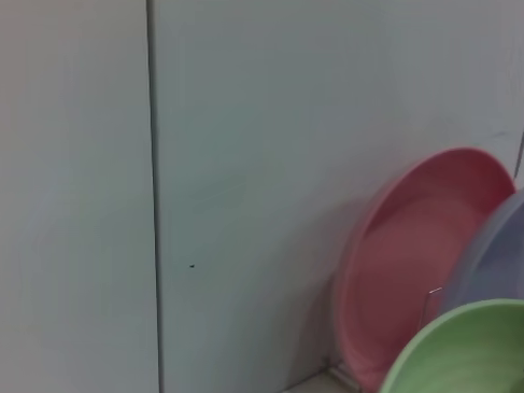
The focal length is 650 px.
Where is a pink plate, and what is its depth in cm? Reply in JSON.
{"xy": [411, 262], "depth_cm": 50.0}
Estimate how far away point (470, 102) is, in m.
0.547
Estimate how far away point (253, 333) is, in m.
0.475
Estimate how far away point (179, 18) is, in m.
0.350
